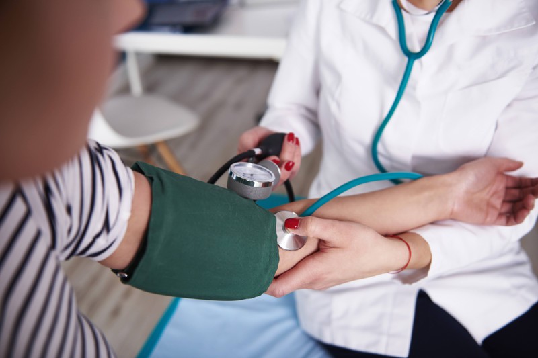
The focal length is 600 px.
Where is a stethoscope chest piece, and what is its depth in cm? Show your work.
Location: (286, 235)
Edge pixels: (279, 211), (294, 249)
Apparent size = √((294 - 279)² + (249 - 211)²) = 41 px
Physical size ≈ 4.6 cm
Distance from the camera = focal length × physical size / apparent size = 600 × 4.6 / 41 = 67.3 cm
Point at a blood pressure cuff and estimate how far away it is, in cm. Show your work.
Location: (204, 241)
Edge pixels: (150, 218), (274, 272)
Apparent size = √((274 - 150)² + (272 - 218)²) = 135 px
Physical size ≈ 13.1 cm
Distance from the camera = focal length × physical size / apparent size = 600 × 13.1 / 135 = 58.2 cm
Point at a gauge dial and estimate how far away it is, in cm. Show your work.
Location: (251, 174)
Edge pixels: (230, 169), (274, 180)
Apparent size = √((274 - 230)² + (180 - 169)²) = 45 px
Physical size ≈ 5.1 cm
Distance from the camera = focal length × physical size / apparent size = 600 × 5.1 / 45 = 68.0 cm
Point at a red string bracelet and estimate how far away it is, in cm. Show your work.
Location: (409, 254)
Edge pixels: (399, 236), (403, 270)
Apparent size = √((403 - 399)² + (270 - 236)²) = 34 px
Physical size ≈ 4.2 cm
Distance from the camera = focal length × physical size / apparent size = 600 × 4.2 / 34 = 74.1 cm
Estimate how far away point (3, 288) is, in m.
0.473
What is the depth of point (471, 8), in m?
0.741
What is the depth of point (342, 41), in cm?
84.3
